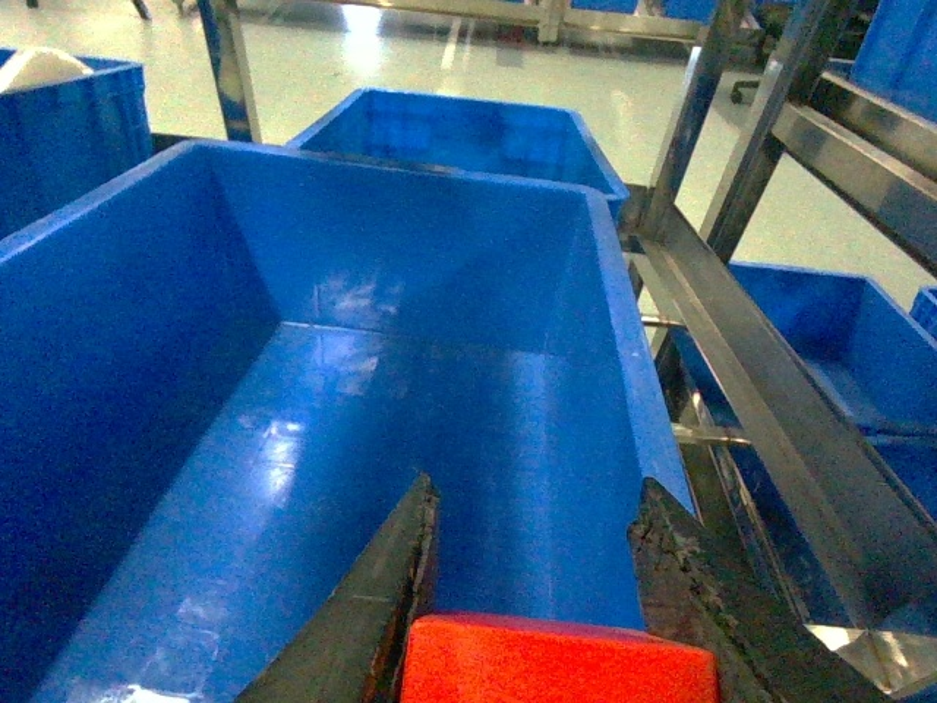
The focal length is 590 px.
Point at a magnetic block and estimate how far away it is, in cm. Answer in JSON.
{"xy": [557, 664], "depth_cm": 6.2}
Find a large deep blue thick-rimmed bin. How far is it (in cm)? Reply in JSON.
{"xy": [368, 397], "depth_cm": 50.8}
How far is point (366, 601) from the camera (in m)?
0.069
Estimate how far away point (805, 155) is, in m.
0.709
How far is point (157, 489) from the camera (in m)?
0.403
